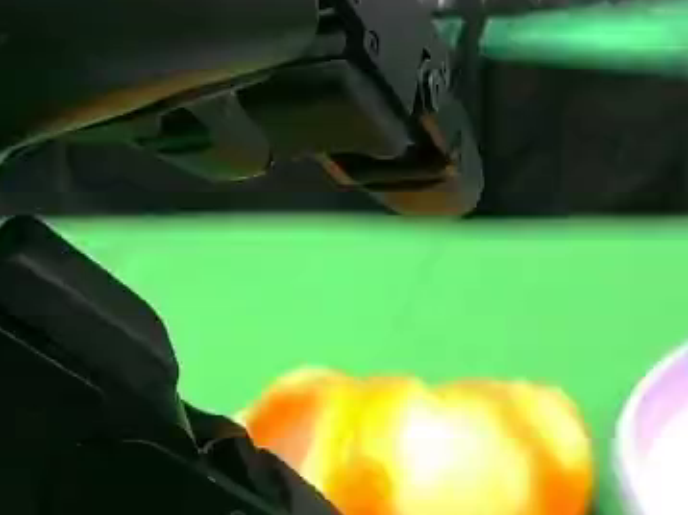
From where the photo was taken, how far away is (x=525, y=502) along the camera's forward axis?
17.3 cm

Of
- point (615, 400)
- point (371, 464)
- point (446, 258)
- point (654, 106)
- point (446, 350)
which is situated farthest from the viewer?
point (654, 106)

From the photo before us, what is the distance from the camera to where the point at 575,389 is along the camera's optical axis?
281 millimetres

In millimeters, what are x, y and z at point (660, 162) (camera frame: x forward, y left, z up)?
(801, -333, 101)

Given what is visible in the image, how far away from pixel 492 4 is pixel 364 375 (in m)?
0.65

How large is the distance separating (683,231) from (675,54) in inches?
15.74

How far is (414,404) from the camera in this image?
0.18 metres

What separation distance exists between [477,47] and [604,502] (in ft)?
2.19

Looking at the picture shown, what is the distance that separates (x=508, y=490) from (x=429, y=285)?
0.757 ft

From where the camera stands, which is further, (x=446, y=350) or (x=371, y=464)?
(x=446, y=350)

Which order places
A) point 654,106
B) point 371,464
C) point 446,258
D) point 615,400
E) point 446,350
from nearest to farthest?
point 371,464
point 615,400
point 446,350
point 446,258
point 654,106

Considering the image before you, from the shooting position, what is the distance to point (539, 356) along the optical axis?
0.31 meters

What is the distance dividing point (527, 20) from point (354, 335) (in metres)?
0.62

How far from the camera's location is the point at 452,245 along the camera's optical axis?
459mm

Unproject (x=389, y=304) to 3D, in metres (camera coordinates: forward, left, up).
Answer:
(0.377, -0.022, -0.023)

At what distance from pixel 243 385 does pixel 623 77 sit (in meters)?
0.63

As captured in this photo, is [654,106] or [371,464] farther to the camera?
[654,106]

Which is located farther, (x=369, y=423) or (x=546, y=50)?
(x=546, y=50)

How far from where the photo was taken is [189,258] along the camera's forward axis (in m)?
0.48

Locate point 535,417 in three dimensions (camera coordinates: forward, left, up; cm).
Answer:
(19.1, -4.8, -4.1)

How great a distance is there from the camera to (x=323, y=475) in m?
0.17

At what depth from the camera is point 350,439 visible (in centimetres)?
17.1

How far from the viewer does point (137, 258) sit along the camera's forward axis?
0.49m
